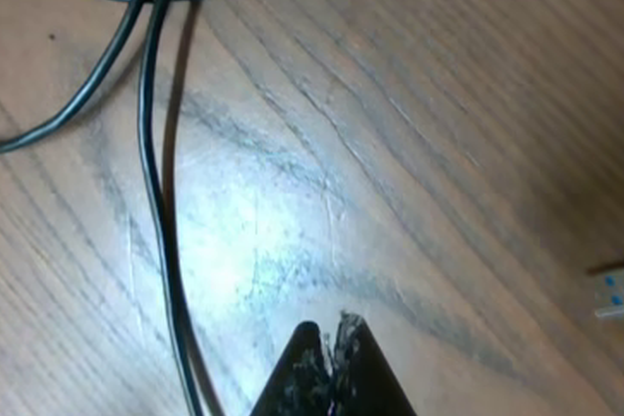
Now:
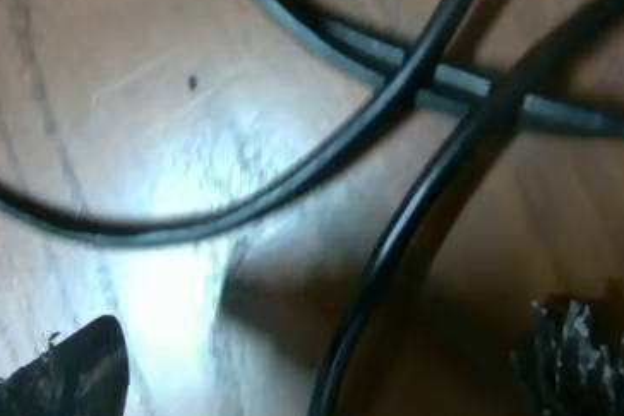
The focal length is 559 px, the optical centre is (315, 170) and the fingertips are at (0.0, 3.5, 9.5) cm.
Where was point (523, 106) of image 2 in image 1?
out of view
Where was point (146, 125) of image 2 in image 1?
[36, 69]
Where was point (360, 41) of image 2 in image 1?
out of view
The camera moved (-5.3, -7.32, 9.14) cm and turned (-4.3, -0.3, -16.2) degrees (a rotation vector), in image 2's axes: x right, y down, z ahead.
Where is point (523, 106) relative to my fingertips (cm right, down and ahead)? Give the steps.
Match in image 1: out of view, so can't triangulate
Depth by eye ≈ 9.1 cm
Right of the camera = (x − centre x) × depth / focal length = (523 − 315) × 9.1 / 559 = 3.4 cm
Down from the camera = (y − centre y) × depth / focal length = (106 − 170) × 9.1 / 559 = -1.0 cm
Offset = (right, down, depth) − fingertips = (3.4, -1.0, 9.1) − (0.0, 3.5, 9.5) = (3.4, -4.5, -0.4) cm
If I closed now, would that point be between the fingertips? no
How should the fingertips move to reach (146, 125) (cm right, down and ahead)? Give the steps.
Match in image 1: (36, 69)
Lens distortion: small
Corrected for the turn = (36, 69) rotated by (4.3, 0.3, 16.2) degrees = (80, -50)
Shift in y = -50 − 125 = -175 px
Pixels from centre = -50 − 170 = -220 px
Depth = (focal length × move down − pixels from centre × move ahead) / shift = (559 × (-7.32) − (-220) × 9.14) / (-175) = (-4091.88 − (-2010.8)) / (-175) = -2081.08 / (-175) = 11.9 cm
Right of the camera = (x − centre x) × depth / focal length = (146 − 315) × 11.9 / 559 = -3.6 cm
Down from the camera = (y − centre y) × depth / focal length = (125 − 170) × 11.9 / 559 = -1.0 cm
Offset = (right, down, depth) − fingertips = (-3.6, -1.0, 11.9) − (0.0, 3.5, 9.5) = (-3.6, -4.5, 2.4) cm
If I closed now, would that point be between the fingertips? no
